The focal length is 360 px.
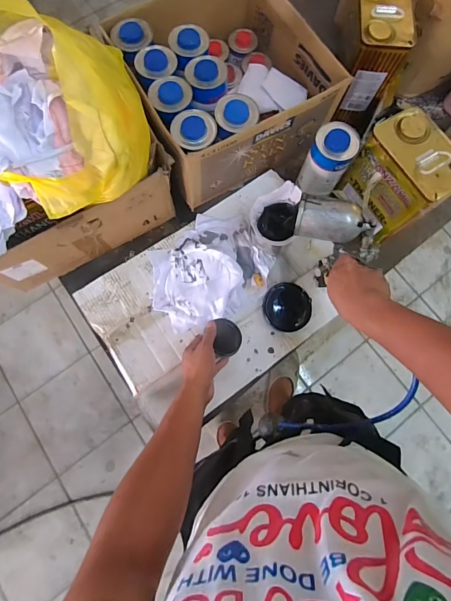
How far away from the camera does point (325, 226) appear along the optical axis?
0.593m

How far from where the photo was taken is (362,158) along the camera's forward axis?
0.649 meters

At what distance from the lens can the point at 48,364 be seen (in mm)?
1382

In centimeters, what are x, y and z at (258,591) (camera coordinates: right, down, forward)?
(2.2, 19.6, 27.8)

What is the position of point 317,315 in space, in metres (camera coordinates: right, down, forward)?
(0.191, 0.025, 0.764)

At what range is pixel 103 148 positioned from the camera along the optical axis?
0.479m

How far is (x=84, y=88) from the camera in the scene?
1.475 ft

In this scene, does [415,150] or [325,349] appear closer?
[415,150]

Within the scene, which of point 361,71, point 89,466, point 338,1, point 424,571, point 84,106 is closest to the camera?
point 424,571

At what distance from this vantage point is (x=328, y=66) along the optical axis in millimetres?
671

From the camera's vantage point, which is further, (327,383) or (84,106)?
(327,383)

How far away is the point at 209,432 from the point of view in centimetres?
130.0

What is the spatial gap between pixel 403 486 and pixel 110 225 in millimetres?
594

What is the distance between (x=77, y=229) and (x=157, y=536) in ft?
1.493

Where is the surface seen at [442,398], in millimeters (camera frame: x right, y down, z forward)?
(233, 101, 410)

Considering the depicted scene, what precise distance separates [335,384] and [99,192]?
1.194m

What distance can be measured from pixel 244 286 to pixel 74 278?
1.191 feet

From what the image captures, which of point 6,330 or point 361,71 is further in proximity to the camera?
point 6,330

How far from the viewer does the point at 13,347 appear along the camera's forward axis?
1374mm

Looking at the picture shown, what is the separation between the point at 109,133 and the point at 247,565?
0.501 m

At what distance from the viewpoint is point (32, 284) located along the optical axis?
0.716 meters

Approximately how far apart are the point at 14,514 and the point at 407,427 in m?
1.403

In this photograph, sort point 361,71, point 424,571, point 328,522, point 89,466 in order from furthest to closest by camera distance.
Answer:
1. point 89,466
2. point 361,71
3. point 328,522
4. point 424,571
